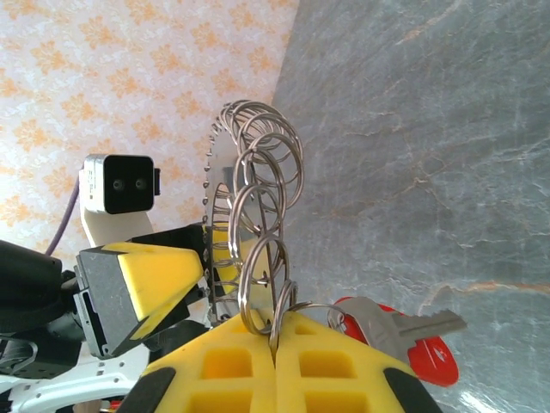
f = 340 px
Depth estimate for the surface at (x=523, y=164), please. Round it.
It's about 22 cm away.

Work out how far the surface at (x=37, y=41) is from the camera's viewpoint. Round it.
The depth is 58 cm.

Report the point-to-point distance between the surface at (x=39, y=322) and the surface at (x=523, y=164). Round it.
That's roughly 36 cm.

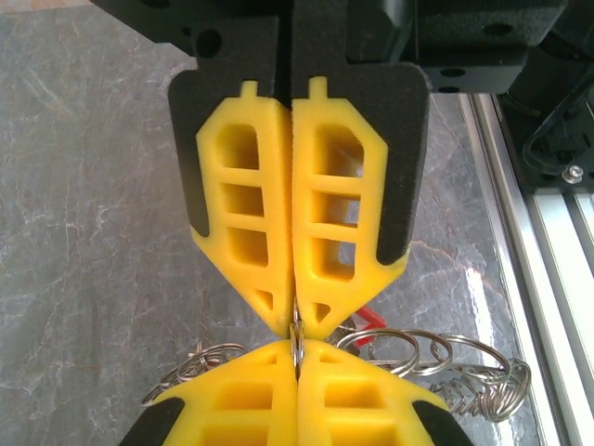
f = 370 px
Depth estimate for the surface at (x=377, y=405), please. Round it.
It's about 7 cm away.

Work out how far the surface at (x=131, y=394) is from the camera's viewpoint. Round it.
The depth is 25 cm.

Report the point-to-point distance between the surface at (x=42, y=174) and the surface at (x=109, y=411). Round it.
That's roughly 25 cm.

